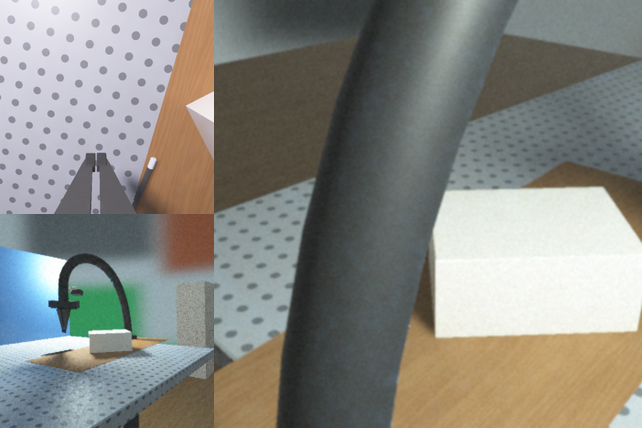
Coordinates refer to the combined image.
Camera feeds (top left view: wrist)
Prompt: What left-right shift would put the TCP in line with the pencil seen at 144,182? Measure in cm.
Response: right by 6.0cm

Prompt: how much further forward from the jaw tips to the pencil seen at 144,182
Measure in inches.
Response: roughly 1.9in

